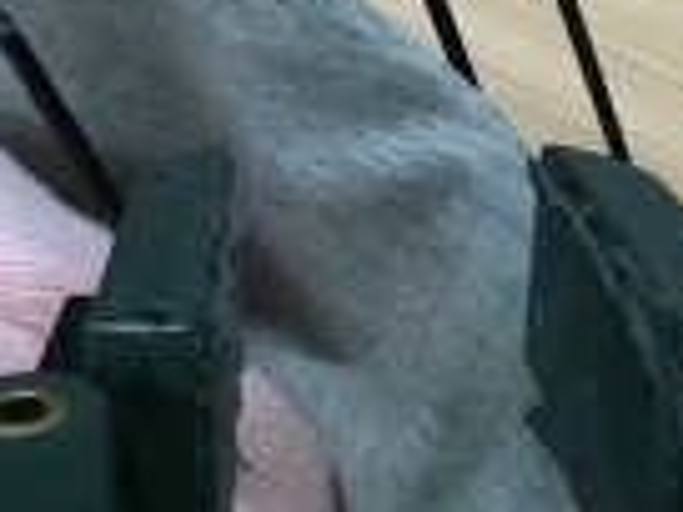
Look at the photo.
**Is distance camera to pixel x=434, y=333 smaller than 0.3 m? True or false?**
True.

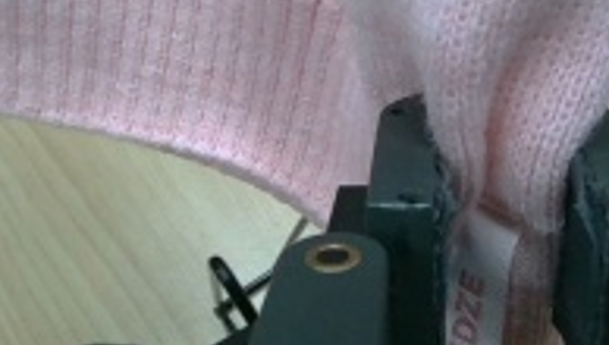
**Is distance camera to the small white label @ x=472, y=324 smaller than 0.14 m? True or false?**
True.

